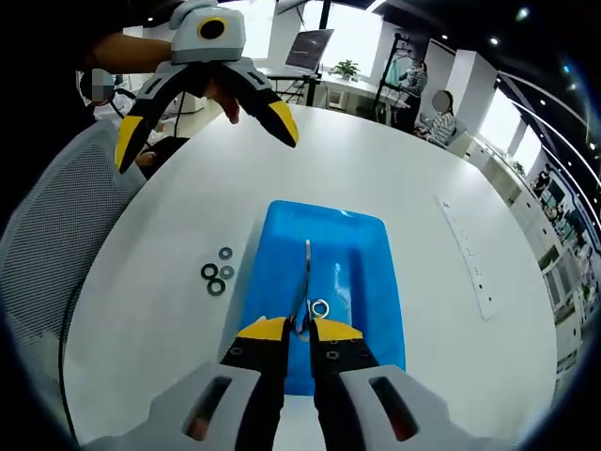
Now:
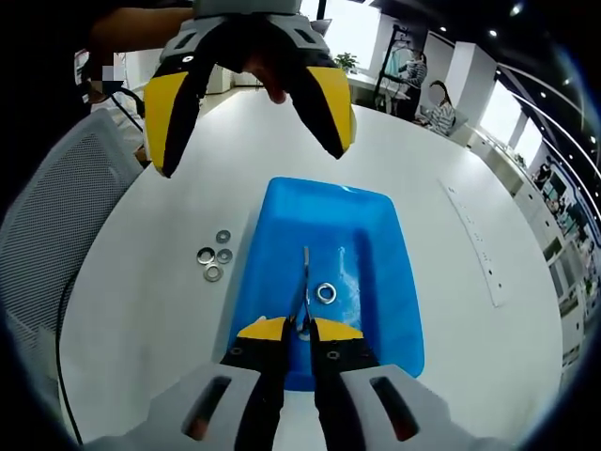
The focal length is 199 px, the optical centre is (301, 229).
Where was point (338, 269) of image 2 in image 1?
[333, 284]
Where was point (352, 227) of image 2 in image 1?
[346, 246]
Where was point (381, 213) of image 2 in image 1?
[374, 235]
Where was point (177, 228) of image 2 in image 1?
[181, 243]
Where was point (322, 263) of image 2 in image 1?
[318, 278]
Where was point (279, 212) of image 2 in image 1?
[278, 232]
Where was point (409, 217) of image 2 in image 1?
[402, 234]
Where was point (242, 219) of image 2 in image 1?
[243, 238]
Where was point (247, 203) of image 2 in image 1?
[248, 221]
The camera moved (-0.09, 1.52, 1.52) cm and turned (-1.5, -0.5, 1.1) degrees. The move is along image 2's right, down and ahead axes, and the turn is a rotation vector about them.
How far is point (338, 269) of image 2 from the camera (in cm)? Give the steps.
Match in image 1: (333, 284)
Lens distortion: small
With the camera's turn undone = (333, 284) rotated by (1.5, 0.5, -1.1) degrees = (336, 278)
Shift in y = 278 − 269 = 9 px, too small to triangulate
Depth ≈ 18.7 cm
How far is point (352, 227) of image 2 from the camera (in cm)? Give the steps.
Match in image 1: (346, 246)
Lens distortion: small
With the camera's turn undone = (346, 246) rotated by (1.5, 0.5, -1.1) degrees = (348, 240)
Shift in y = 240 − 227 = 13 px
Pixels from centre = 240 − 229 = 11 px
Depth = (focal length × move down − pixels from centre × move ahead) ÷ shift = (199 × 1.52 − 11 × 1.52) ÷ 13 = (302.48 − 16.72) ÷ 13 = 285.76 ÷ 13 = 22.0 cm
